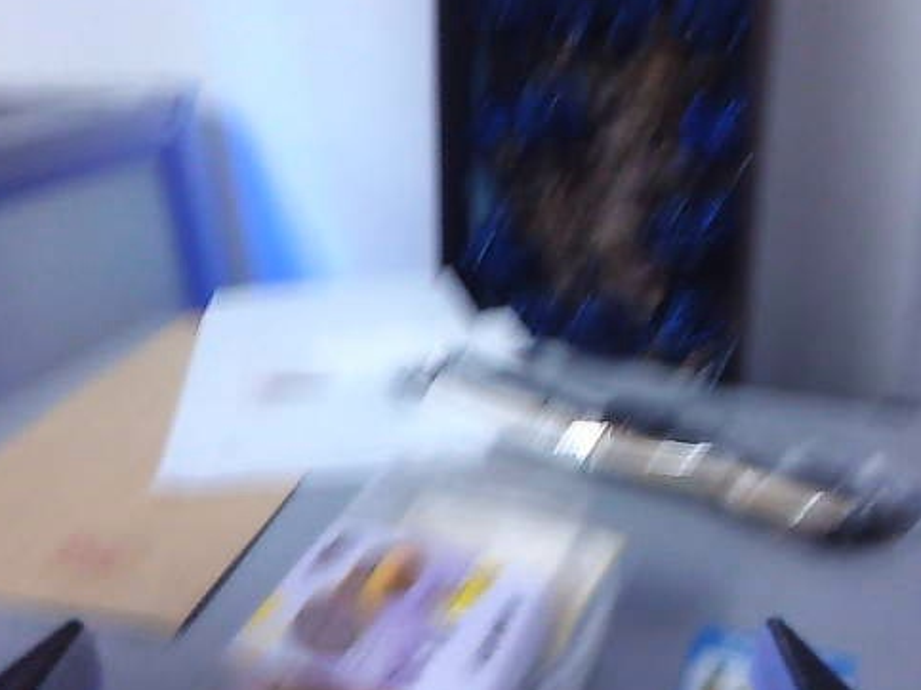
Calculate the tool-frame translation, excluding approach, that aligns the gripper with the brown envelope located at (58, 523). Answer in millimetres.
left 164 mm; down 167 mm
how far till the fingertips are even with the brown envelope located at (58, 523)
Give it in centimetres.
16.8 cm
